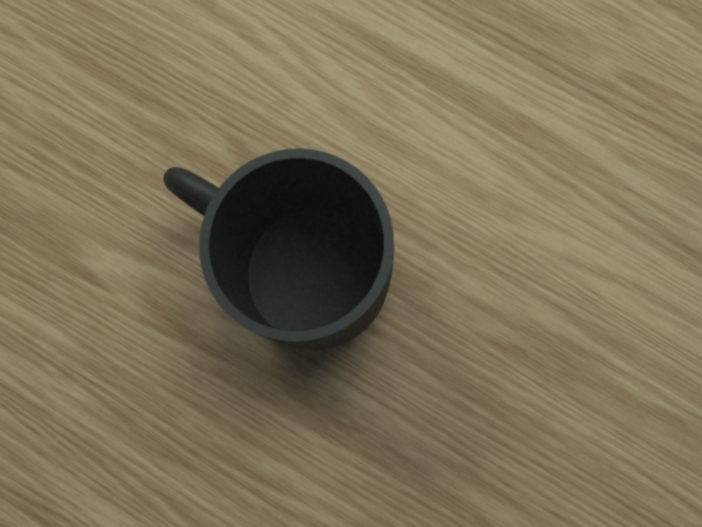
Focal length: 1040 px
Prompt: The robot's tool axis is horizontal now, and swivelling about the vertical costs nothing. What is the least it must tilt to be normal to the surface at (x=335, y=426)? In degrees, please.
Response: 90

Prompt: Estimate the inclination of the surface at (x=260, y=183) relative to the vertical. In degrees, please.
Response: 1

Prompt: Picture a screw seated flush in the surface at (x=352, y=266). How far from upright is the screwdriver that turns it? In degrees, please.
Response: 0

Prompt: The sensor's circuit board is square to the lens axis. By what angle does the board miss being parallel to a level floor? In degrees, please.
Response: 10

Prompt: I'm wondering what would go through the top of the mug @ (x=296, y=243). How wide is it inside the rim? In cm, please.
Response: 7.0

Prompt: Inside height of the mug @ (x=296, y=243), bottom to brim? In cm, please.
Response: 8.4

